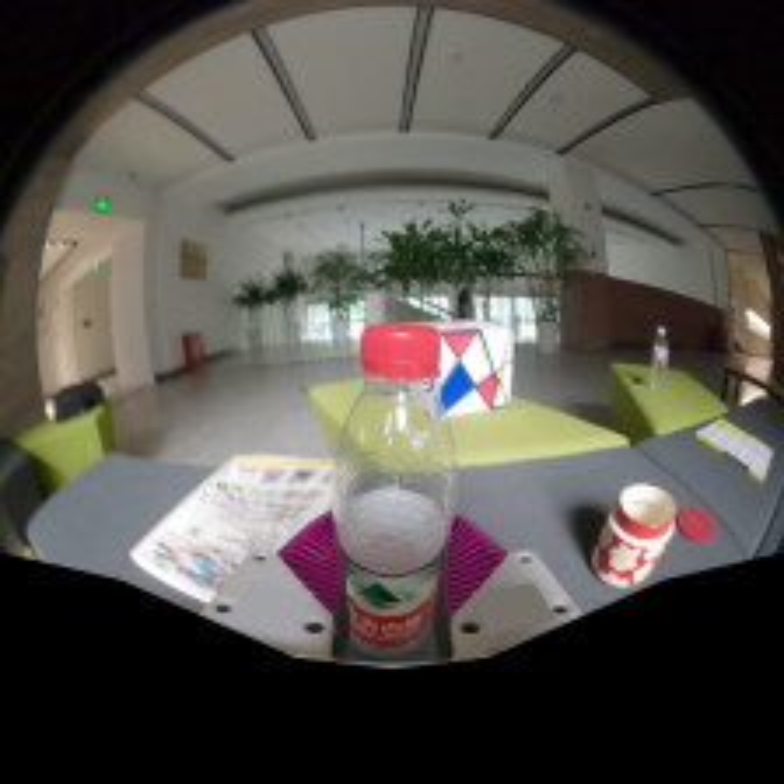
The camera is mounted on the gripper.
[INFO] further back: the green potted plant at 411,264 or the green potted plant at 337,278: The green potted plant at 337,278
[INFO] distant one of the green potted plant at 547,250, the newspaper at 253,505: The green potted plant
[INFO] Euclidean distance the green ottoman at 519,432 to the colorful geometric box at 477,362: 7.6 inches
